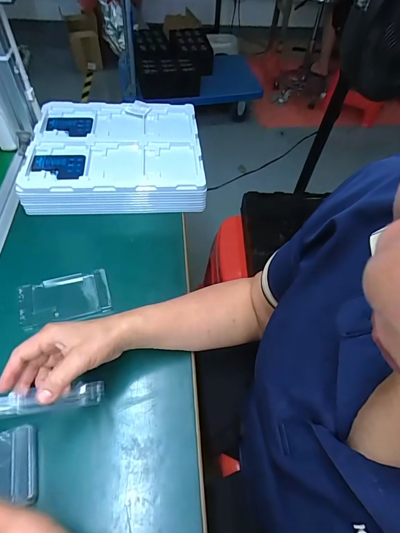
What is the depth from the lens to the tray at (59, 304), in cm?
49.7
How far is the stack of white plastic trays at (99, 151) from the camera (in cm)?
66.9
